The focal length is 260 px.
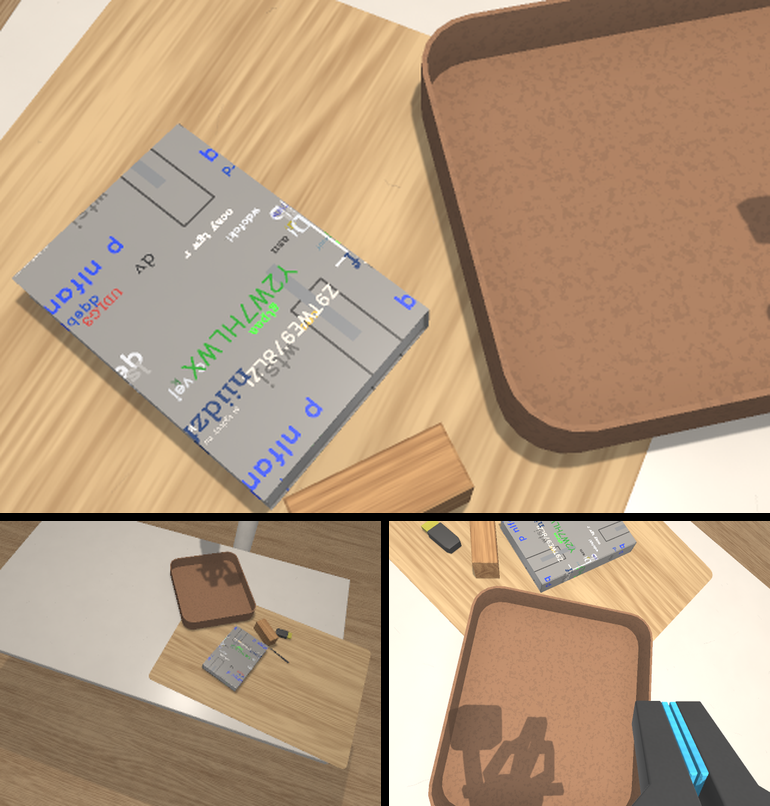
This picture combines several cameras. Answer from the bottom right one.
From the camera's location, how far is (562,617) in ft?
1.355

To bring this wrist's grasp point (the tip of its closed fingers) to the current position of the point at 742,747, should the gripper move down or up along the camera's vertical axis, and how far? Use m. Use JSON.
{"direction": "down", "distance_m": 0.126}

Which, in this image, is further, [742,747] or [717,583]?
[717,583]

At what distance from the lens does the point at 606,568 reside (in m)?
0.458

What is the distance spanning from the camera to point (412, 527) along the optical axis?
39.4cm

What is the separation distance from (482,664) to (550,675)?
0.319 ft

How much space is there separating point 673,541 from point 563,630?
0.299 metres

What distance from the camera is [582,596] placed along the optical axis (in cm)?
43.3

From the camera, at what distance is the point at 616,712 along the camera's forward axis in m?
0.397

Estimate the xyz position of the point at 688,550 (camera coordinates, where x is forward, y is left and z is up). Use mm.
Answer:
(512, -215, 223)

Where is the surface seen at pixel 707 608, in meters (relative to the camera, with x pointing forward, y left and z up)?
(0.489, -0.240, 0.104)

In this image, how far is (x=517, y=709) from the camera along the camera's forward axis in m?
0.365

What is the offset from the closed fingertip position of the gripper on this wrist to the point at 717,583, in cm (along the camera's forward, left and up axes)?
(42.3, -24.3, 17.4)

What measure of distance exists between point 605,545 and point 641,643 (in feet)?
0.574

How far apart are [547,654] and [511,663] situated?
0.178 feet

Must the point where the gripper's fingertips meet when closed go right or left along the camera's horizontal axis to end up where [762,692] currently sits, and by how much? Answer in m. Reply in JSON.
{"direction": "right", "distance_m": 0.305}

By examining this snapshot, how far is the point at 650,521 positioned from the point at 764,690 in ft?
1.261

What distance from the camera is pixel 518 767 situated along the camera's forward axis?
34.8cm

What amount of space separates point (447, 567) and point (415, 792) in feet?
1.030

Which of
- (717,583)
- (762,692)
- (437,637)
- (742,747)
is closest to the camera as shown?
(437,637)

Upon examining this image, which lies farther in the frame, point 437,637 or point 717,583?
point 717,583

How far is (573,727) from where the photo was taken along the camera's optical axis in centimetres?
37.7

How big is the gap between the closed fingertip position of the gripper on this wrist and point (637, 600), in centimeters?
39.9

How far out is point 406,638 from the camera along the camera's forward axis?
35.7 cm

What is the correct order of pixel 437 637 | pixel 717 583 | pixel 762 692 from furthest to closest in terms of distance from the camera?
1. pixel 717 583
2. pixel 762 692
3. pixel 437 637

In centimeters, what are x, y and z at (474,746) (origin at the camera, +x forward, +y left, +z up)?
(34.1, 13.8, -11.0)

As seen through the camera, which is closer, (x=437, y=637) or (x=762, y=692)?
(x=437, y=637)
